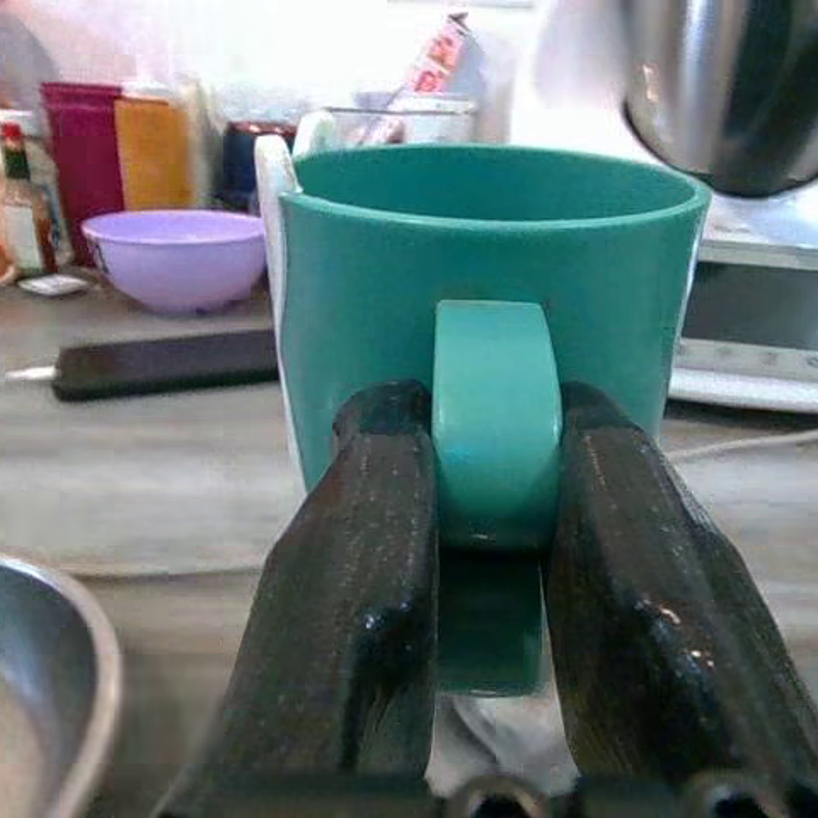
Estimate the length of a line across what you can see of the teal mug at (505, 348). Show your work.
Actual size ≈ 7.1 cm
Endpoints: (278, 336), (672, 358)
Size in pixels = √((672 - 278)² + (358 - 336)²) = 395 px
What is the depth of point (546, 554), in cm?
7.8
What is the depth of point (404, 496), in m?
0.07
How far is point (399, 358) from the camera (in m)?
0.10
